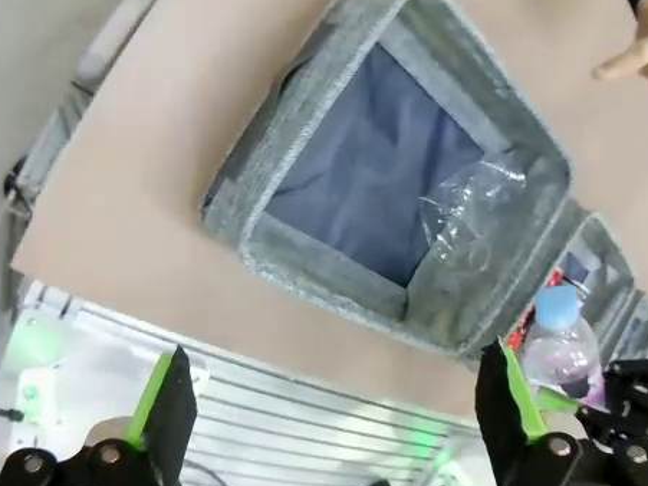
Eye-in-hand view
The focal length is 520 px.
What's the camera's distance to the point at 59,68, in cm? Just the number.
97.9
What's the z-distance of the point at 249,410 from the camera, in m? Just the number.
0.685
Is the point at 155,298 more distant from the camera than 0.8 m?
Nope
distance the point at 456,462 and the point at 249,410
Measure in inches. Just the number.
21.2
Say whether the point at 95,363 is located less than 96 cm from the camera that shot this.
Yep
